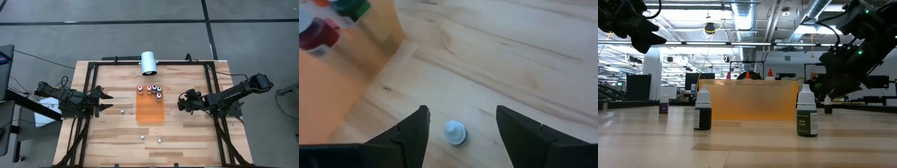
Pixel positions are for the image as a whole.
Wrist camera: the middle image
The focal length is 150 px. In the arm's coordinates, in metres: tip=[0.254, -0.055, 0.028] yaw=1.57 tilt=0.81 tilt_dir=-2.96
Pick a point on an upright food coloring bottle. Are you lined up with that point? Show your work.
Upright food coloring bottle: pixel (455, 132)
Going straight down, the gripper lands at: (468, 123)
Offset right in the image ≈ -0.006 m
Offset up in the image ≈ -0.015 m
Image right, in the arm's axes = (cos(yaw), sin(yaw)) = (cos(1.57), sin(1.57)) = (0.001, 1.000)
Image up, in the arm's axes = (-sin(yaw), cos(yaw)) = (-1.000, 0.001)
Move = offset right × image right + offset up × image up = -0.006 × (0.001, 1.000) + (-0.015) × (-1.000, 0.001) = (0.015, -0.006) m
Goal = tip + move = (0.254, -0.055) + (0.015, -0.006) = (0.269, -0.061) m
Distance to move = √(0.015² + (-0.006)²) = 0.016 m
Lined up (within 0.02 m)? 0.016 < 0.02, so yes
